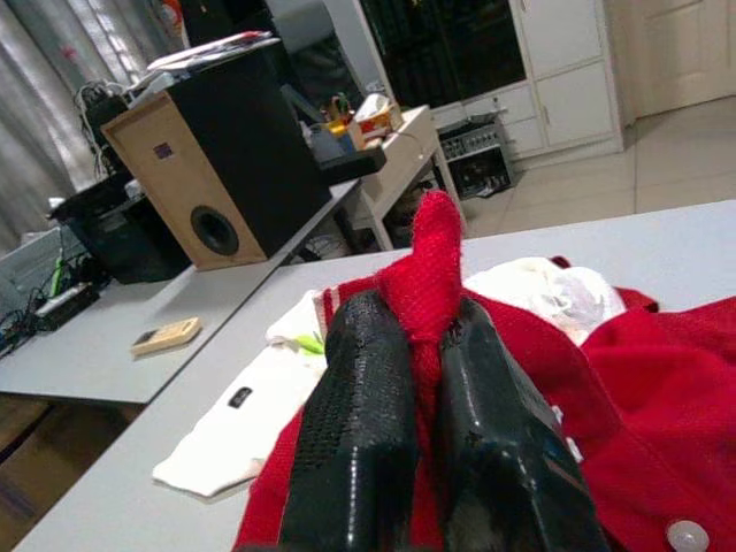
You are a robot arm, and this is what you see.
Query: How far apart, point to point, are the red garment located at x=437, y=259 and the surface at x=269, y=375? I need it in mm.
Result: 507 mm.
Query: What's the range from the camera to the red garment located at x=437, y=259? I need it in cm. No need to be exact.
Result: 7 cm.
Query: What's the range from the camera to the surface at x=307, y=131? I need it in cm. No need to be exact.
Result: 114 cm.
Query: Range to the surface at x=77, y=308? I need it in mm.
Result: 1067 mm.
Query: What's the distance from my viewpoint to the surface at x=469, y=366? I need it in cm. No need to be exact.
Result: 6 cm.
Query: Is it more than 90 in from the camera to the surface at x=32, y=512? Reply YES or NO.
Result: NO.
